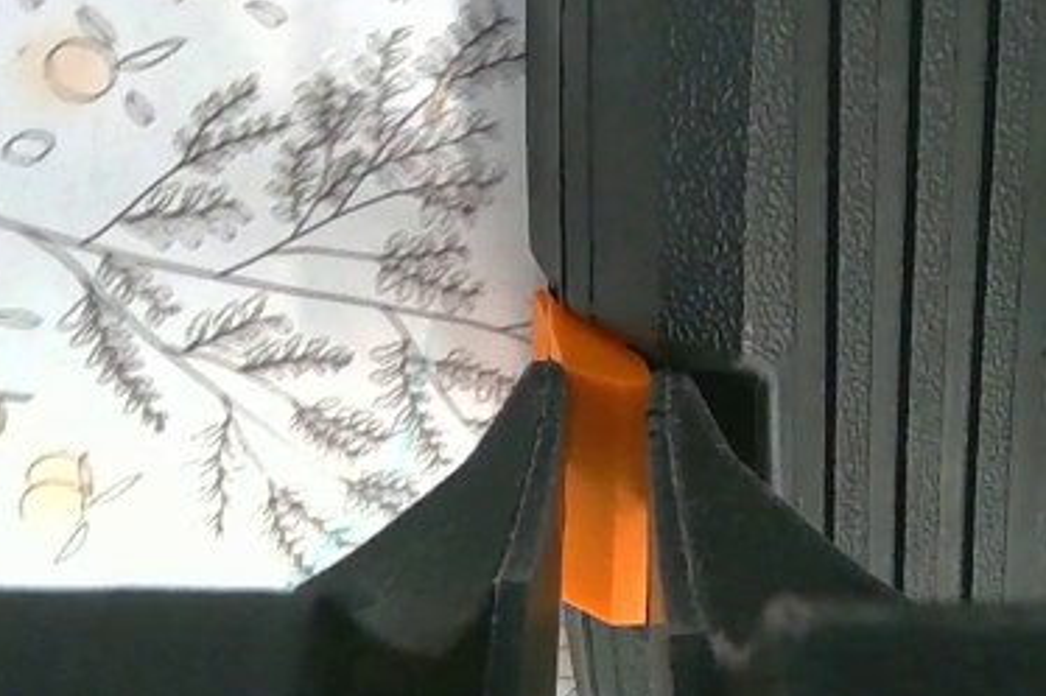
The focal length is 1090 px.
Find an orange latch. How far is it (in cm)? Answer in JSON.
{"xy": [611, 378], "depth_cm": 13.8}
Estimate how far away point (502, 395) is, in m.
0.197
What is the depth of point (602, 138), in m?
0.138
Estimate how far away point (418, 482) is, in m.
0.195
